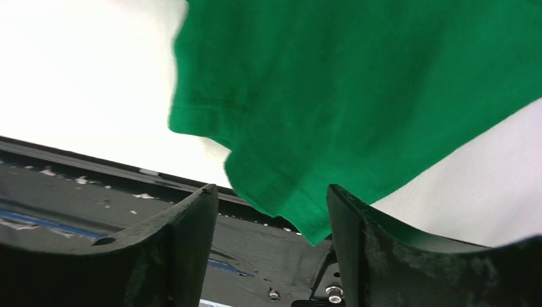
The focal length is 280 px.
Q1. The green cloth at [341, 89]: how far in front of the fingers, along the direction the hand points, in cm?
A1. That'd be 3 centimeters.

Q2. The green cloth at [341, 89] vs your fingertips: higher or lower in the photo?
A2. The green cloth at [341, 89] is higher in the photo.

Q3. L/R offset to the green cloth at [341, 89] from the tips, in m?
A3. Close to 0.04 meters right.

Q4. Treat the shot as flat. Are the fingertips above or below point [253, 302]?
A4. The fingertips appear above point [253, 302] in the shot.

